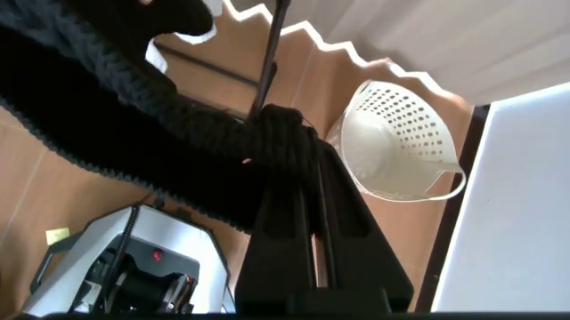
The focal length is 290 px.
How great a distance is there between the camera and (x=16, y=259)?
1.023m

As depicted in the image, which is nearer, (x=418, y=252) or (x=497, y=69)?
(x=497, y=69)

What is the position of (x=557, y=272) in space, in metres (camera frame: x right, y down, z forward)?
(0.775, 0.319, 0.809)

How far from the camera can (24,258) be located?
1032 millimetres

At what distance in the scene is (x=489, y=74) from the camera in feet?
3.504

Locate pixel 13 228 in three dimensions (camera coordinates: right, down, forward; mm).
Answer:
(-982, 249, 1026)

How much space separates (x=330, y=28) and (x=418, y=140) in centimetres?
55.2

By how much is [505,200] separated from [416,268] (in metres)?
0.463

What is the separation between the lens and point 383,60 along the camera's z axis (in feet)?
3.957

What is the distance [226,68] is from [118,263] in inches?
32.12

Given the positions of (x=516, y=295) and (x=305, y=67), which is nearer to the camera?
(x=516, y=295)

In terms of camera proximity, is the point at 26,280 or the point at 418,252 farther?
the point at 418,252

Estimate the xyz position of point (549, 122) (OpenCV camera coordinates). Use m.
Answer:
(0.911, -0.132, 0.979)

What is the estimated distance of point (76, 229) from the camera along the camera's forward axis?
3.536ft

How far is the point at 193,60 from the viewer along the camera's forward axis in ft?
3.812

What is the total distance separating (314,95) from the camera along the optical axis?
1.248 metres

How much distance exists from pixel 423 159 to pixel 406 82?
0.380m

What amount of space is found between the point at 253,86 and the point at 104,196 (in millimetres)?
725

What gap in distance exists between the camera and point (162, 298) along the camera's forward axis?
874mm

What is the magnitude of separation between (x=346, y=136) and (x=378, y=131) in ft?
0.483

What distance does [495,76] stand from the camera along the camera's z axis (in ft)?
3.519
